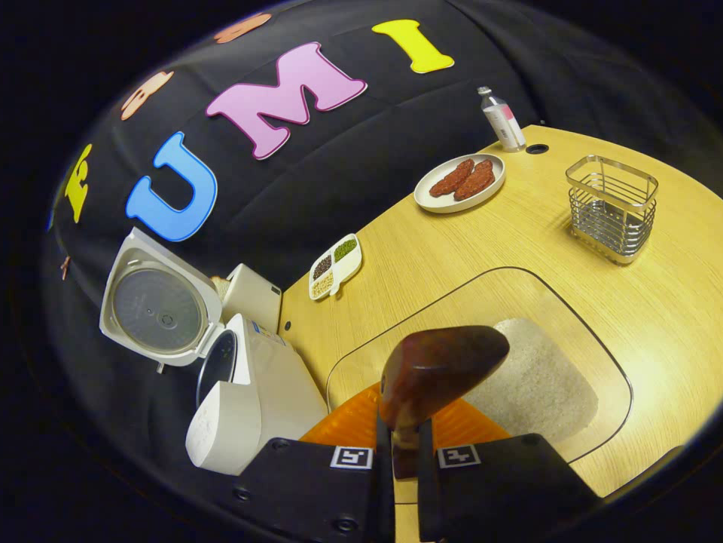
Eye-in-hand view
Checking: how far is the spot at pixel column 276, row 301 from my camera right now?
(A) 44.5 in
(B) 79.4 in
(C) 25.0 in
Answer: C
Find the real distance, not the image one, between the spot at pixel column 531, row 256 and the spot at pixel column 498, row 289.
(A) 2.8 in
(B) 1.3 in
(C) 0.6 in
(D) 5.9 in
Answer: A
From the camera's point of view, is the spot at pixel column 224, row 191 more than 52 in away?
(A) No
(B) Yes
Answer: A
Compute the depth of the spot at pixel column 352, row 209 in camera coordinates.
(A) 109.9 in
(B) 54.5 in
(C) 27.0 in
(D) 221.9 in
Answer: C
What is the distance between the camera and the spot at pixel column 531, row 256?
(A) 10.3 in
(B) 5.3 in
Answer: A
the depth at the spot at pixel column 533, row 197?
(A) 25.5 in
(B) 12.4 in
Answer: B
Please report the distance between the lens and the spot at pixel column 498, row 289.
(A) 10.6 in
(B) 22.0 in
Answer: A
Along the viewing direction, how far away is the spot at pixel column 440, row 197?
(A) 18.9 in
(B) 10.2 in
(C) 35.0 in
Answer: A
